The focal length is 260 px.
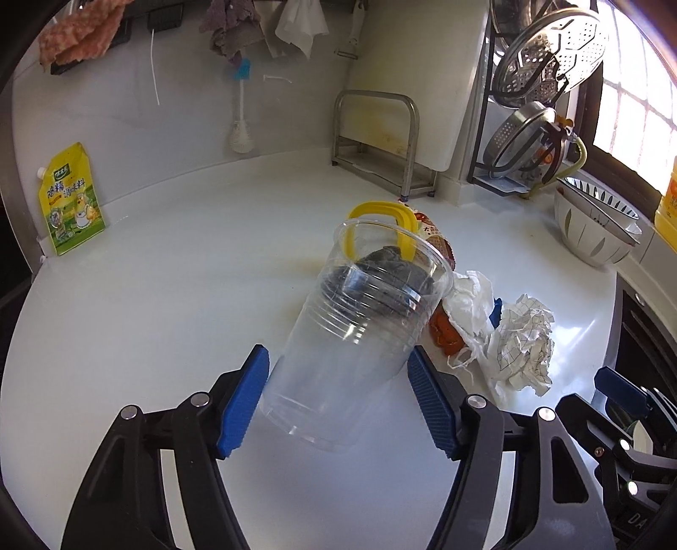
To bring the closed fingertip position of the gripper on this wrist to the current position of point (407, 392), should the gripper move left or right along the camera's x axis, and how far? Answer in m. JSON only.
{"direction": "right", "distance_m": 0.047}

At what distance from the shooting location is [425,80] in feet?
0.897

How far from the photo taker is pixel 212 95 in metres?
0.316

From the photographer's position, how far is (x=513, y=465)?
0.367 feet

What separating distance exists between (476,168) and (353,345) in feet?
1.367

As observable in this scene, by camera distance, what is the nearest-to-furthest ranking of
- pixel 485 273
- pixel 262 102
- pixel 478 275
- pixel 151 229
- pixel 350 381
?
pixel 350 381 < pixel 478 275 < pixel 485 273 < pixel 151 229 < pixel 262 102

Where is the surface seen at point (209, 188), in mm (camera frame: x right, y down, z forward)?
(-237, -172, 410)

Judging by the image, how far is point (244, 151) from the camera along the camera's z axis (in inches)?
16.01

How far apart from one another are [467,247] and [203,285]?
1.011ft

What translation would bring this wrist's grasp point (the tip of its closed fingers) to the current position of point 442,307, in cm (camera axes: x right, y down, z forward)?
(7.7, -1.7, 4.9)

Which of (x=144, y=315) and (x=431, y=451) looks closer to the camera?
(x=431, y=451)

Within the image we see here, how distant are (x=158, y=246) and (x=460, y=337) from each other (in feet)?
1.145

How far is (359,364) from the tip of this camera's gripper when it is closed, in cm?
3.6

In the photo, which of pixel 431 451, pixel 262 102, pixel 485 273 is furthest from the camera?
pixel 262 102

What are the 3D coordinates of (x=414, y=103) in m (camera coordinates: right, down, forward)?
(0.108, -0.254, 0.293)

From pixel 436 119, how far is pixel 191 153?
1.314 feet

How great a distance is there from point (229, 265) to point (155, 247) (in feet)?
0.426

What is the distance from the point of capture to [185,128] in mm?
328

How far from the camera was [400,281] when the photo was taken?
0.324 ft

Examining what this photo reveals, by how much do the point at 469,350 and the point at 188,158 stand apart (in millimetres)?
493

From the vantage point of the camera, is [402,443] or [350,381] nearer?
[350,381]

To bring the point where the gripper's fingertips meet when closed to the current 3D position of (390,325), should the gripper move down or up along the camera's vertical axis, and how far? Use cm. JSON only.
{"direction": "up", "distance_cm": 1.9}

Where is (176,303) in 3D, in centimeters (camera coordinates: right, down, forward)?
(-15.1, 1.9, 20.7)

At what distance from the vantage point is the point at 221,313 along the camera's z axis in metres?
0.204

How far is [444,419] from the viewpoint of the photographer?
69 mm

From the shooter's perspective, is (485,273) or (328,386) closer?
(328,386)

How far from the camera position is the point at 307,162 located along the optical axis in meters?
0.491
